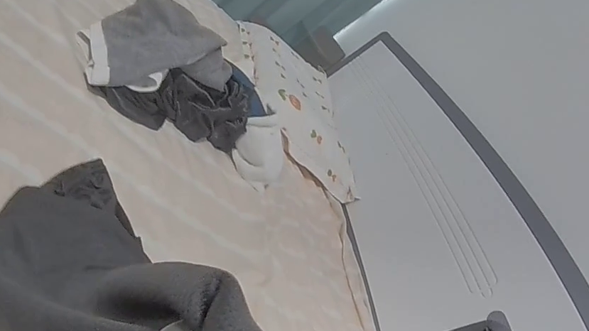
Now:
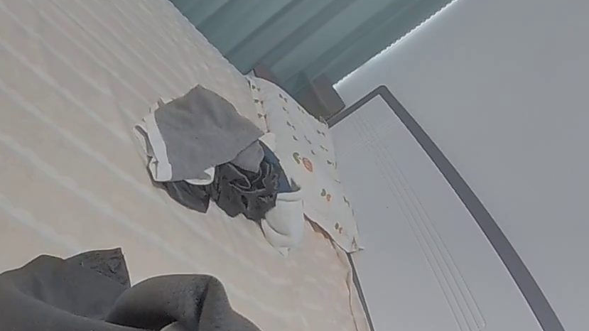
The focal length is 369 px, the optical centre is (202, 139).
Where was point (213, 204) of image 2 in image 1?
[169, 124]
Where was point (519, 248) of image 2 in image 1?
[534, 195]
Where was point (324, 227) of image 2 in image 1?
[314, 173]
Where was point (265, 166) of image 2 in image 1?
[232, 85]
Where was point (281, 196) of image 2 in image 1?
[252, 120]
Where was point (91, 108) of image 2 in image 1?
[23, 8]
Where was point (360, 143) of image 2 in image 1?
[361, 91]
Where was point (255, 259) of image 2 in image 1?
[219, 189]
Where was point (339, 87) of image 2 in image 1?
[339, 37]
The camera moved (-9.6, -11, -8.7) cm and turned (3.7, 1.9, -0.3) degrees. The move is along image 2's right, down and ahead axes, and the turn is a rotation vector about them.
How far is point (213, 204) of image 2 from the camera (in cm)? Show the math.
Same point in image 1: (169, 124)
Lens distortion: small
Without the rotation = (169, 124) rotated by (-3.7, -1.9, 0.3) degrees = (157, 148)
Parallax in x = 157 - 213 = -56 px
Pixels from centre = 157 - 202 = -45 px
Depth = (focal length · move right - pixels from centre · move ahead) / parallax = (369 · (-9.6) - (-45) · (-8.7)) / (-56) = (-3542.4 - 391.5) / (-56) = -3933.9 / (-56) = 70.2 cm
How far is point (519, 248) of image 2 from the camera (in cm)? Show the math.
Same point in image 1: (534, 195)
Lens distortion: too large to triangulate
Estimated depth ≈ 73.8 cm
